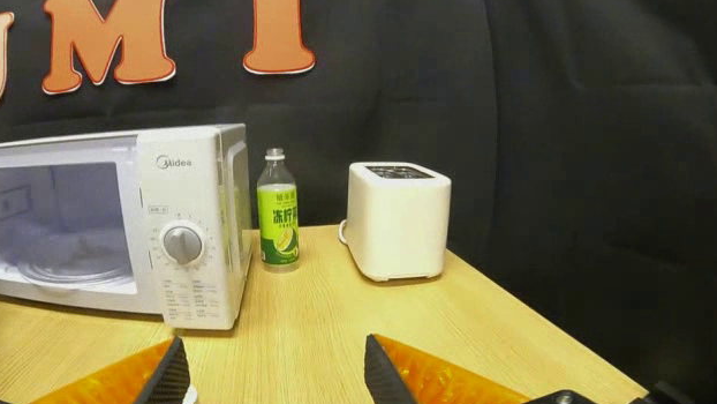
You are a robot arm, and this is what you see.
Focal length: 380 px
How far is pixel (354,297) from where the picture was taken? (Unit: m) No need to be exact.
About 0.49 meters.
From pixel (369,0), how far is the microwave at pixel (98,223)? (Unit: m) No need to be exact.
About 0.77 meters.
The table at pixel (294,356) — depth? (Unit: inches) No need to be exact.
About 14 inches.
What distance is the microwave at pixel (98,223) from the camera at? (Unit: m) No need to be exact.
About 0.51 meters.
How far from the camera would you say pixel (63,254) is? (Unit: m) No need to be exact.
About 0.44 meters.
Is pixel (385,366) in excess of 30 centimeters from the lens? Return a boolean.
False
